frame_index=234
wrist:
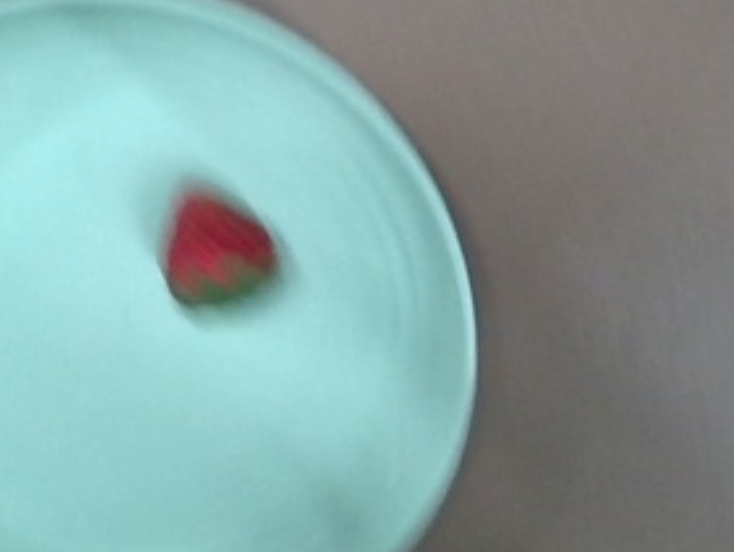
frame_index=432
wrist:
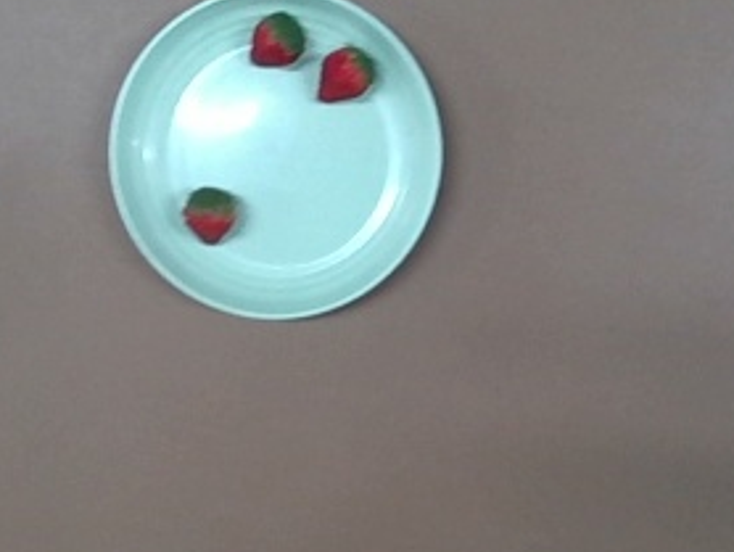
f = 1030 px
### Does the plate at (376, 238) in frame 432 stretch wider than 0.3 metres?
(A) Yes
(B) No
(B)

